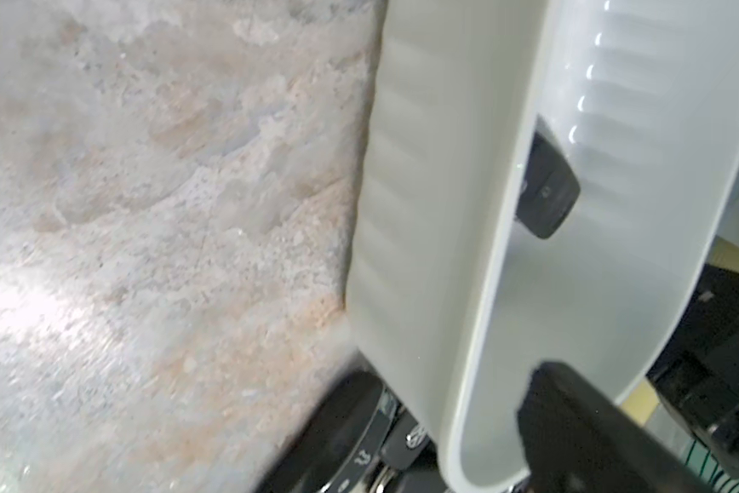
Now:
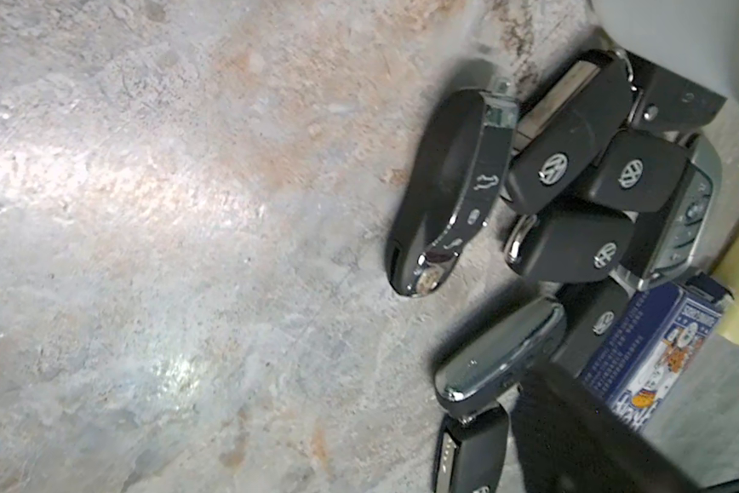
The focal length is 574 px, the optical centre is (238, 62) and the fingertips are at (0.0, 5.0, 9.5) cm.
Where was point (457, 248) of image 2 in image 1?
out of view
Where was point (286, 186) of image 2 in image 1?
[197, 461]
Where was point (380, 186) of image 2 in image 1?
[273, 450]
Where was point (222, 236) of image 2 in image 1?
out of view
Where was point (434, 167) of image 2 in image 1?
[328, 434]
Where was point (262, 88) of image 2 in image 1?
[191, 384]
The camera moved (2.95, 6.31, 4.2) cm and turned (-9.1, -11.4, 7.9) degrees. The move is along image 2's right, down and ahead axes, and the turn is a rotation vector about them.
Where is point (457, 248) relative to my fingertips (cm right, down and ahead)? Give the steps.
In image 1: out of view, so can't triangulate
Depth ≈ 20.8 cm
Right of the camera ≈ 8.0 cm
Down from the camera ≈ 6.3 cm
Offset = (right, down, depth) - fingertips = (8.0, 6.3, 20.8) - (0.0, 5.0, 9.5) = (8.0, 1.3, 11.3) cm
Would closing now pinch that exact spot? no
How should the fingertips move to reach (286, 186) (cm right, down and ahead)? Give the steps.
In image 1: (197, 461)
Lens distortion: small, but non-square pixels can throw off triangulation
Depth ≈ 18.6 cm
Right of the camera ≈ 1.6 cm
Down from the camera ≈ 3.8 cm
Offset = (right, down, depth) - fingertips = (1.6, 3.8, 18.6) - (0.0, 5.0, 9.5) = (1.6, -1.2, 9.1) cm
Would closing now pinch that exact spot? no
